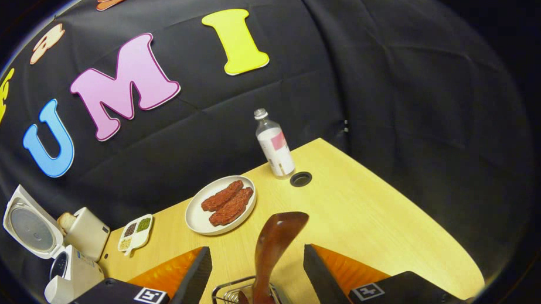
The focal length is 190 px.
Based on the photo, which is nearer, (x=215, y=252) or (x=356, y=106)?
(x=215, y=252)

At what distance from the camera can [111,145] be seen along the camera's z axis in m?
0.476

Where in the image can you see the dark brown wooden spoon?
[271,256]

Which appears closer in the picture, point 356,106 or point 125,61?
point 125,61

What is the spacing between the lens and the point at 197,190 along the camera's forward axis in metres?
0.653

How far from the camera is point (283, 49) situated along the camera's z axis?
23.07 inches

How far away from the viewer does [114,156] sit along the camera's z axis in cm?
49.1

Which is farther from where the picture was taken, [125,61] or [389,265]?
[125,61]

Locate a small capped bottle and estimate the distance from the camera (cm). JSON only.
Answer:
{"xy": [274, 147], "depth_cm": 42.1}

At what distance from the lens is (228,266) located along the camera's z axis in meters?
0.276

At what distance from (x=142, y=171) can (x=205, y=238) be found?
0.391 metres

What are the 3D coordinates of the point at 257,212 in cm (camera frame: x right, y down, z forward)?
(-2.7, 14.9, 38.5)

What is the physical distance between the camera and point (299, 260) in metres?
0.246

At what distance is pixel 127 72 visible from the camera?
41.9 centimetres

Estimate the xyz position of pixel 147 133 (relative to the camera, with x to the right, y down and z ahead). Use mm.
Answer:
(-399, -79, 520)

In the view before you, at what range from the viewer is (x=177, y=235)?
0.393 meters

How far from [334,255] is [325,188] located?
0.902 ft

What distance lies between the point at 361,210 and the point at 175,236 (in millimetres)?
440

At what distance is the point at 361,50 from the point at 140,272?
3.419ft
